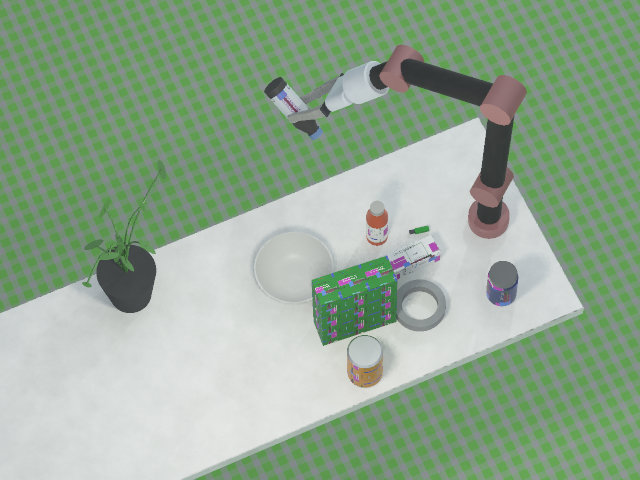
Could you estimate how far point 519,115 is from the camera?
6518mm

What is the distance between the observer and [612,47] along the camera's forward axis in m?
6.600

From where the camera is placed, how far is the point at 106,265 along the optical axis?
5.371 meters

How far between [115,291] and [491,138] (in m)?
0.845

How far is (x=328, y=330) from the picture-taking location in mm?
5343

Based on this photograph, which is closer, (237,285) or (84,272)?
(237,285)

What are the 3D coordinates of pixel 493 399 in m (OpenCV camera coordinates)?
(0.413, 0.380, 6.177)

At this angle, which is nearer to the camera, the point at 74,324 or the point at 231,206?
the point at 74,324

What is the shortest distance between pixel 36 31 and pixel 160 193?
57.6 centimetres

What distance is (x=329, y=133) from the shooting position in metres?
6.505

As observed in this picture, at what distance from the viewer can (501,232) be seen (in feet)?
18.029

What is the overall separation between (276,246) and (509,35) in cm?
139.2

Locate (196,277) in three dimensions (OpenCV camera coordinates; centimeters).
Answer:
(-26.1, 7.9, 548.0)

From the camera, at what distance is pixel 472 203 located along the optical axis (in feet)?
18.078

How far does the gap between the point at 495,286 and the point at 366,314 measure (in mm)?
275

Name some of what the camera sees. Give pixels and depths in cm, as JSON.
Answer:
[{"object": "can", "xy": [365, 361], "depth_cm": 526.7}, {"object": "bottle", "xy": [291, 106], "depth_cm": 550.7}]

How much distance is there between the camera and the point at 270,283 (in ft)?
17.902

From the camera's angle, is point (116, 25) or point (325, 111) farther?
point (116, 25)
